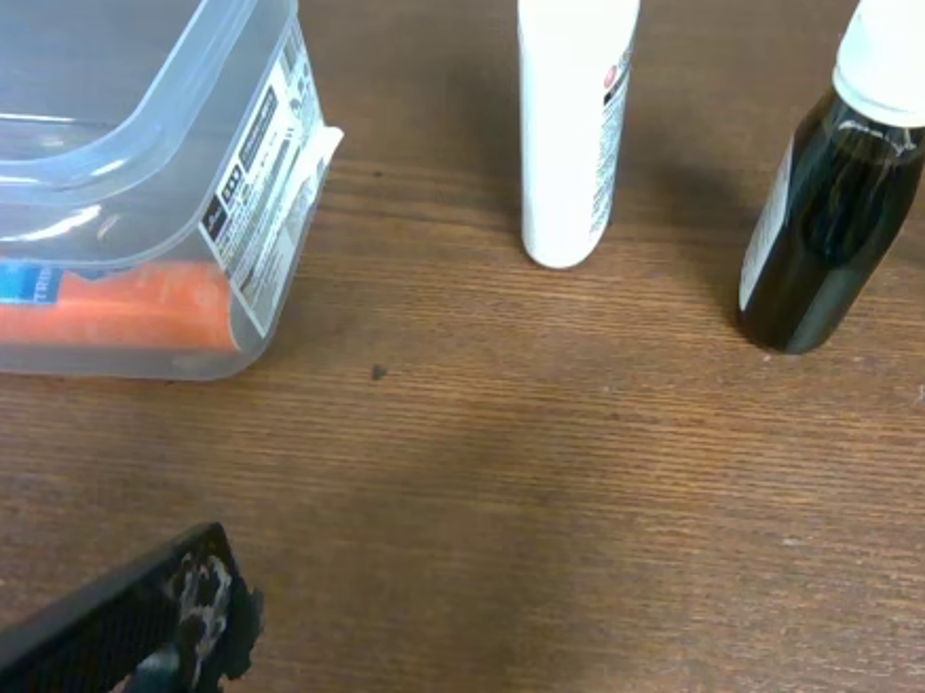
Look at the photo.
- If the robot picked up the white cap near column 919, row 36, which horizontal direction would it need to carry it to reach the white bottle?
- left
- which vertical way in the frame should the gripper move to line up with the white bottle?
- up
